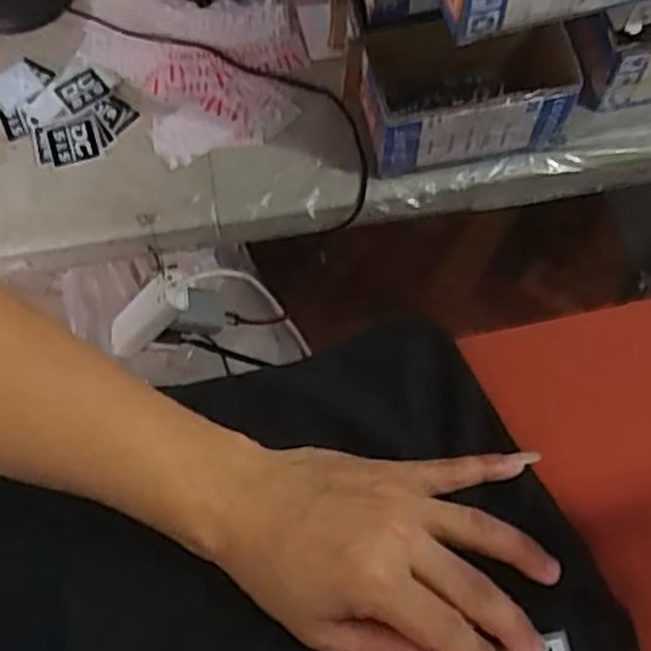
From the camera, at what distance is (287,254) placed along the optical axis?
57.18 inches

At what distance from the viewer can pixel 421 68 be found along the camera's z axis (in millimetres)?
610

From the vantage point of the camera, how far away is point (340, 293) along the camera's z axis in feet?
4.96

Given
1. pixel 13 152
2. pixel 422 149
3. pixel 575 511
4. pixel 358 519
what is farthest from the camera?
pixel 13 152

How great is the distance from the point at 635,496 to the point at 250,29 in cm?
52.0

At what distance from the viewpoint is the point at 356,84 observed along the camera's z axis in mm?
622

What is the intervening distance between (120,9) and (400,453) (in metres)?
0.52

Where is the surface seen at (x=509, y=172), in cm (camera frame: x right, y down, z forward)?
(15.4, -12.8, 62.5)

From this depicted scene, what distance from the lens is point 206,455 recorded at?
350 mm

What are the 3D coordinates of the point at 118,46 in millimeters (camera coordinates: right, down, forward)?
(-186, -251, 679)

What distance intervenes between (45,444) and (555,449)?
250 millimetres

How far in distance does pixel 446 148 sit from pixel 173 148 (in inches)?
9.00

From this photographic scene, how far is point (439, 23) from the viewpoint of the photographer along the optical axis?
22.46 inches

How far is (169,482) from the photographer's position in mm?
340

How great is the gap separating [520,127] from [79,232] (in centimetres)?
36.5

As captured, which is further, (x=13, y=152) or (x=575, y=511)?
(x=13, y=152)

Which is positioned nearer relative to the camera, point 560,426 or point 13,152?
point 560,426

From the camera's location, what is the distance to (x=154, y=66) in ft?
2.19

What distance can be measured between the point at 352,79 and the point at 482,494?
1.247 ft

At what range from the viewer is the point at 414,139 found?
0.57 meters

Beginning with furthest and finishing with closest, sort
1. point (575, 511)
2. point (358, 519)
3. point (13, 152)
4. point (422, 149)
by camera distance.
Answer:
point (13, 152)
point (422, 149)
point (575, 511)
point (358, 519)

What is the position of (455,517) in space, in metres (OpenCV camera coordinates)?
(0.061, 0.089, 0.350)
